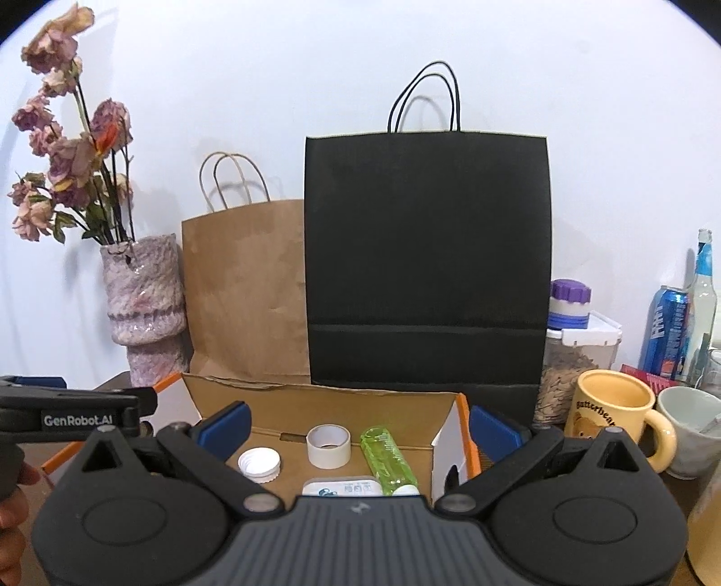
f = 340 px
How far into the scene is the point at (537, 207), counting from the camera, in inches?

11.2 inches.

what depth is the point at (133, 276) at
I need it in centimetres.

37.9 centimetres.

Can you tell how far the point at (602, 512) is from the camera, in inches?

1.7 inches.

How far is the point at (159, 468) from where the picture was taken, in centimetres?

7.3 centimetres.

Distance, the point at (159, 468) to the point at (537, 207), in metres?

0.347 metres.

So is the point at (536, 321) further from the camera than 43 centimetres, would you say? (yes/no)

No.

